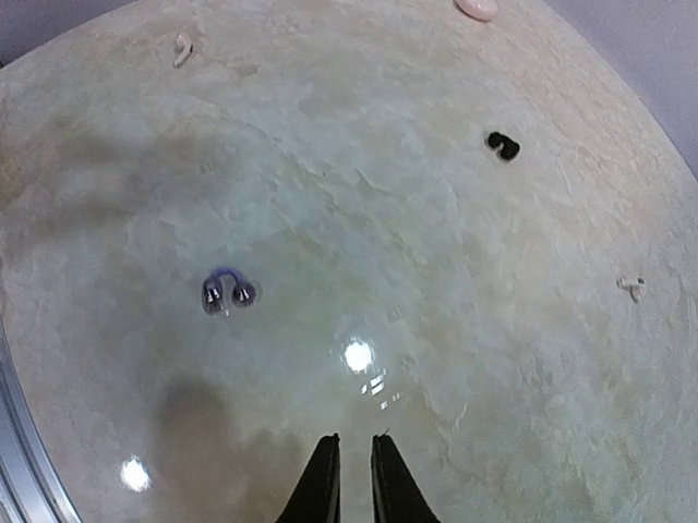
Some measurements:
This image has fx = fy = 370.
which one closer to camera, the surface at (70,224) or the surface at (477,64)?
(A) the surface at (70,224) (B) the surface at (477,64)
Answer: (A)
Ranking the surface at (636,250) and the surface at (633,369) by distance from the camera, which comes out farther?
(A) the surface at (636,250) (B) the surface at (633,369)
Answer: (A)
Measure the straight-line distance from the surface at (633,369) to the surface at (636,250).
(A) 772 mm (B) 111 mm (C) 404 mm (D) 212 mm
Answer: (B)
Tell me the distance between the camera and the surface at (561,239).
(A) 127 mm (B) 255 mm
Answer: (B)
